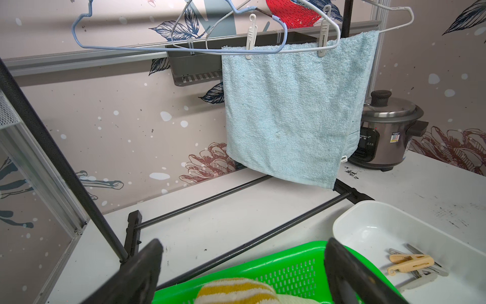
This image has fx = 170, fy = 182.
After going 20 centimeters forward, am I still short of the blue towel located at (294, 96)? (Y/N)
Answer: Y.
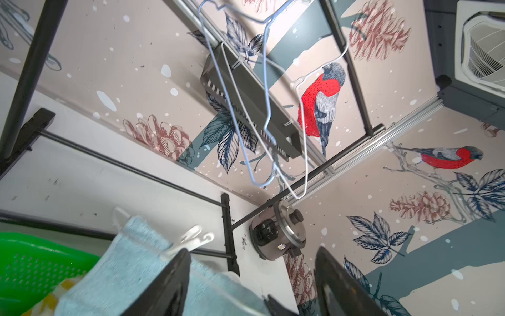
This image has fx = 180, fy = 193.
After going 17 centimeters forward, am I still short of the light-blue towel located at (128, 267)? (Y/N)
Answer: N.
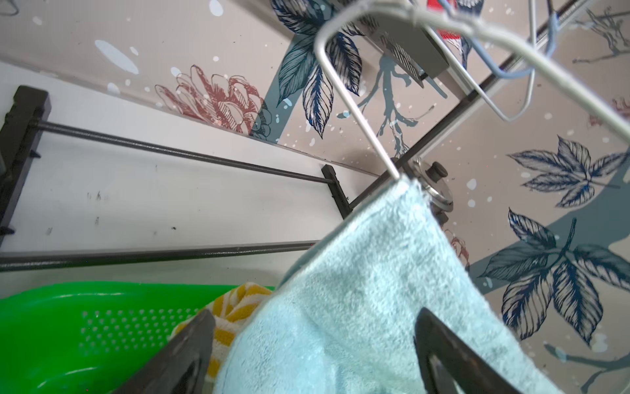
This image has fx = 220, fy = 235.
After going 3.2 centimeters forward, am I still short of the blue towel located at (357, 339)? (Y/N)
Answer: N.
